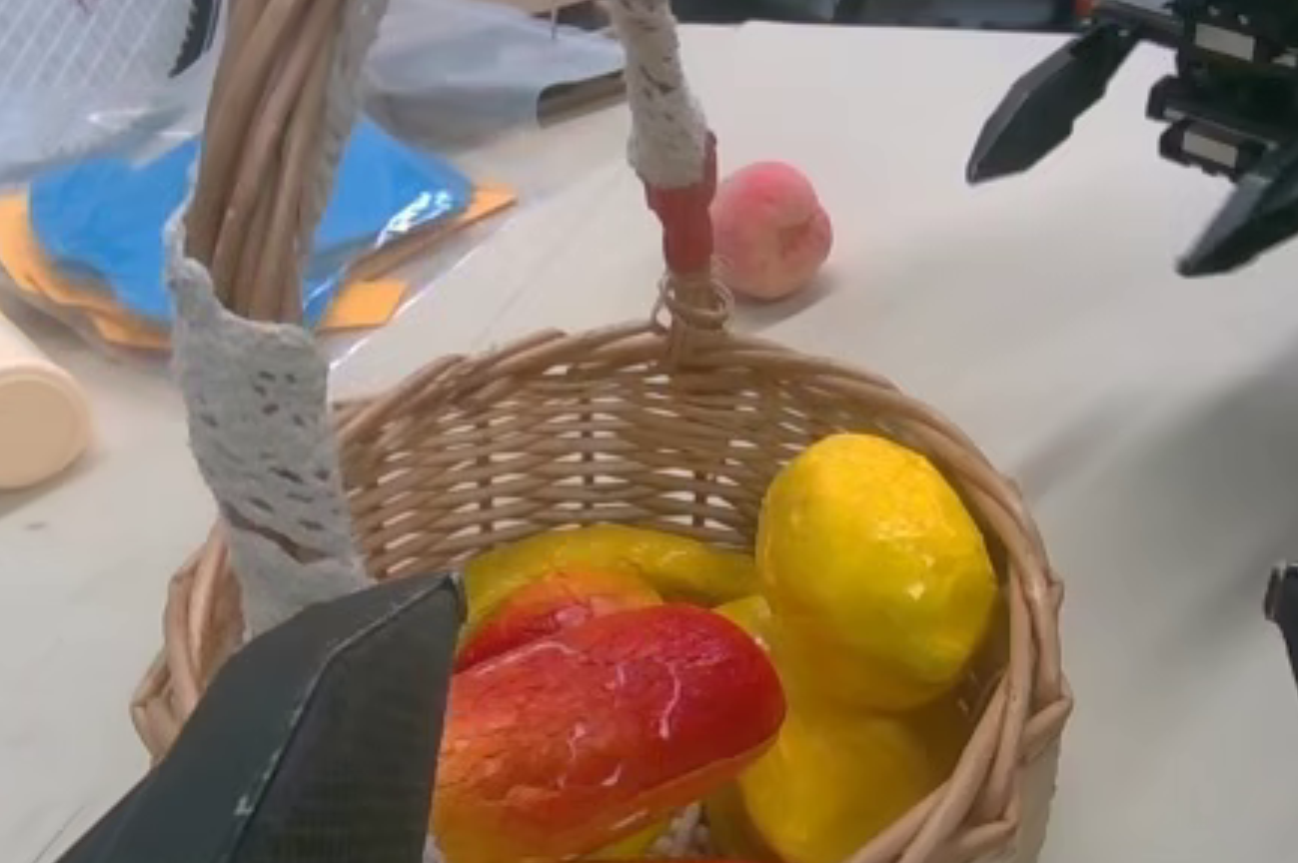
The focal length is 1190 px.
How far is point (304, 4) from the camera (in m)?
0.130
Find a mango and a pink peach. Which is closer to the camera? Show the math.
Mango: pixel (610, 720), depth ≈ 23.2 cm
Pink peach: pixel (771, 220), depth ≈ 51.2 cm
Compare the depths: 23.2 < 51.2
Closer: mango
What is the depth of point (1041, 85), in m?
0.384
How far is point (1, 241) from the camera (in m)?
0.538
